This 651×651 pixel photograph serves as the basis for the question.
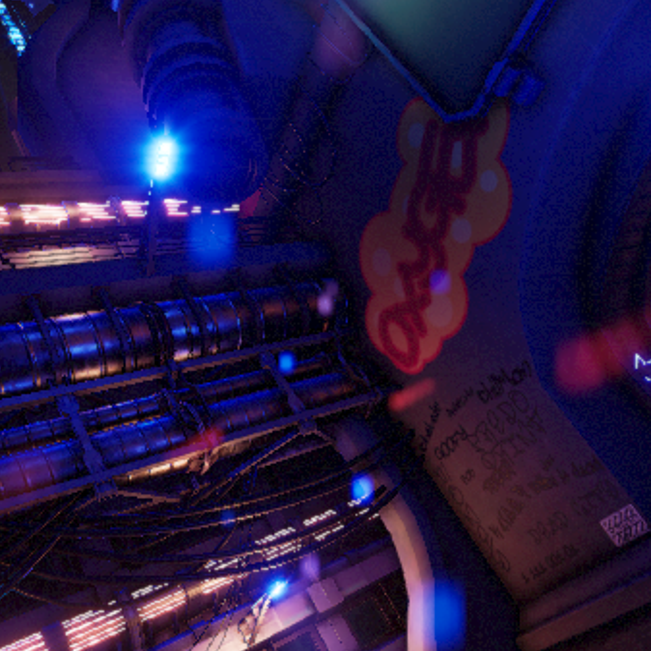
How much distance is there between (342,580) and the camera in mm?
16789

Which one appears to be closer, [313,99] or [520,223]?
[520,223]

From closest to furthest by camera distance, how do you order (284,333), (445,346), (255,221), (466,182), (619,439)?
(619,439) < (466,182) < (445,346) < (284,333) < (255,221)

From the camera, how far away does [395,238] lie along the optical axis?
16.4 m

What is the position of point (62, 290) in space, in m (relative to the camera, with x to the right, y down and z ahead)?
(-5.79, -0.68, 13.83)

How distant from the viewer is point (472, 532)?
15.6 m

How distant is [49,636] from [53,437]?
14.3 feet

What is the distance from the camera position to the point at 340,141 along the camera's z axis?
57.5 ft

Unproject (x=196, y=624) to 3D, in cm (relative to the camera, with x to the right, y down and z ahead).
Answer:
(-330, 765, 1476)

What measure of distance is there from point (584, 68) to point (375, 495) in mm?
10080

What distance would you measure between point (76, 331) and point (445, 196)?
8.86 m

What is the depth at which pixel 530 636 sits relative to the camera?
44.8 feet

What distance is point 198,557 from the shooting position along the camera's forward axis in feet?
40.9

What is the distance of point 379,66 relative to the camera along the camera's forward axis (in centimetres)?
1605

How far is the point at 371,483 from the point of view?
15.9 m

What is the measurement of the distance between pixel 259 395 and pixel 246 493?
2.47 m

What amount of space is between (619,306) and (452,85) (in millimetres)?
6975

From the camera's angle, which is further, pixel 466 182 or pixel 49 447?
pixel 466 182

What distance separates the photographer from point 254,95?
689 inches

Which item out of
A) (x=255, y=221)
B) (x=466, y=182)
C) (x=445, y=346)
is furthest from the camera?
(x=255, y=221)

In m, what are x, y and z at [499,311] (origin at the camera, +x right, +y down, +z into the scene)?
(3.90, -0.22, 14.14)

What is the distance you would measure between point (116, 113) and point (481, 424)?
1045 inches

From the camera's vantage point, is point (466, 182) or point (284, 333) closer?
point (466, 182)
